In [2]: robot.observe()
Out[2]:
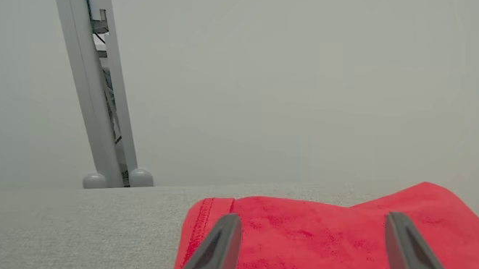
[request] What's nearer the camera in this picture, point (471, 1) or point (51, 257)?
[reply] point (51, 257)
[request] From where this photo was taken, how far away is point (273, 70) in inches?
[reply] 24.8 inches
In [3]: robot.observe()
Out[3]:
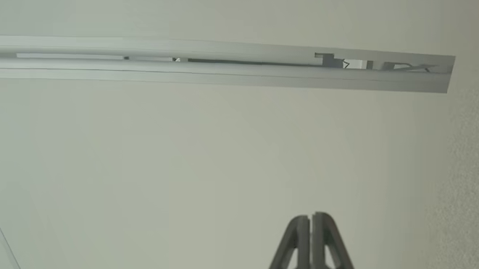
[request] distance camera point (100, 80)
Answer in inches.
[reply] 30.1 inches
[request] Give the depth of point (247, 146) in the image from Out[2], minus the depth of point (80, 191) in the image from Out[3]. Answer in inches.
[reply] -8.0 inches
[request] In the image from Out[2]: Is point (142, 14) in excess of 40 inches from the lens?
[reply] no
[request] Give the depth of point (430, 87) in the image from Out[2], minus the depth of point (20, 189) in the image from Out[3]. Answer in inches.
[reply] -10.3 inches
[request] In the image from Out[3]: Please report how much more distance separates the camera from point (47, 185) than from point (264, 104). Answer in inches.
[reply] 6.4 inches
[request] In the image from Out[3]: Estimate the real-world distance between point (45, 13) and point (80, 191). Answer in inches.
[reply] 14.7 inches
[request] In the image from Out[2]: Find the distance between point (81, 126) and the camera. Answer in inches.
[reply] 25.8 inches
